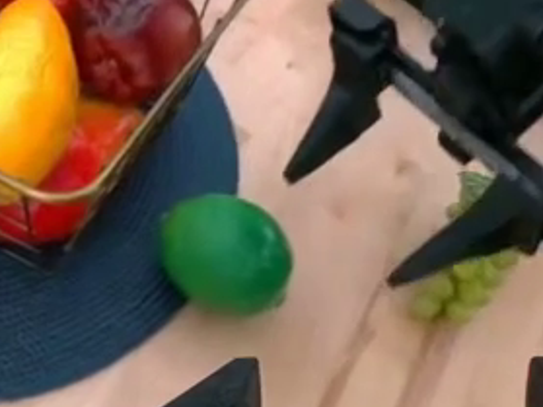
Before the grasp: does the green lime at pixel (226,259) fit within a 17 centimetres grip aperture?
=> Yep.
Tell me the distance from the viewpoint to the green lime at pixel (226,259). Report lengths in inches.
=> 14.0 inches.
